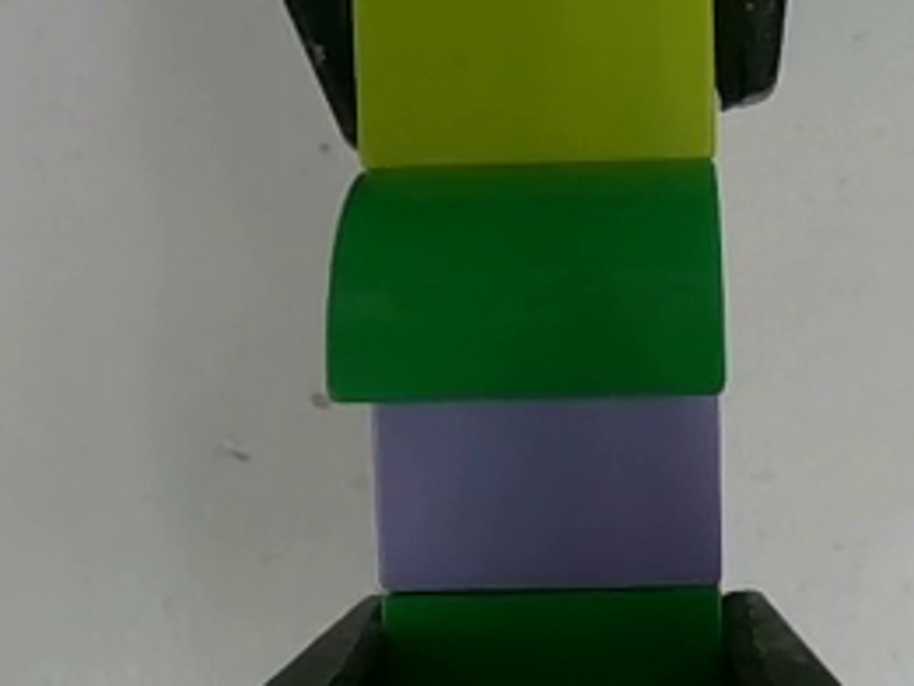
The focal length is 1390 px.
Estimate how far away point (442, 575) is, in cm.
12.8
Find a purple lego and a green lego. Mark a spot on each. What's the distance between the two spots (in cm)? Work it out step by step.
Purple lego: pixel (590, 491), depth ~ 12.6 cm
Green lego: pixel (551, 684), depth ~ 12.9 cm
Offset in the image plane ~ 1.8 cm
Depth offset = 12.9 - 12.6 = 0.3 cm
Distance = sqrt(offset in the image plane**2 + depth offset**2) = sqrt(1.8**2 + 0.3**2) = 1.8 cm
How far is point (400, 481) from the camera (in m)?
0.13
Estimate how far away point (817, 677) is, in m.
0.12
